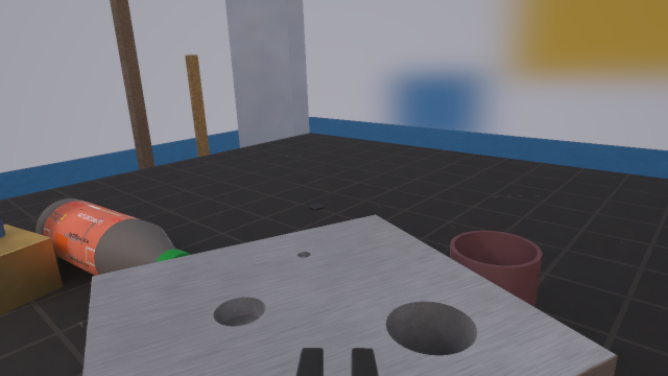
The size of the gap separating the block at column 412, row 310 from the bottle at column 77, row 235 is 0.024 m.
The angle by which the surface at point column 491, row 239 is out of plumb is 0°.
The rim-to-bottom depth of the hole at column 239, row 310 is 0.011 m.
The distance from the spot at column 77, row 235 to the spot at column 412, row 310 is 0.275 m.
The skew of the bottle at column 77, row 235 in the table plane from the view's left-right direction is 35°.
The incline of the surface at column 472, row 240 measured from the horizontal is 90°.
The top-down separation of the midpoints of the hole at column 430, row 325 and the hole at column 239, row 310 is 0.092 m.
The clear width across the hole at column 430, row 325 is 0.040 m.
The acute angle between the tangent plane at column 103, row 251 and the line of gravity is 28°.
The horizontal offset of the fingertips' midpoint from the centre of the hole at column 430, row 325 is 0.064 m.
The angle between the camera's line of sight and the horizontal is 17°.
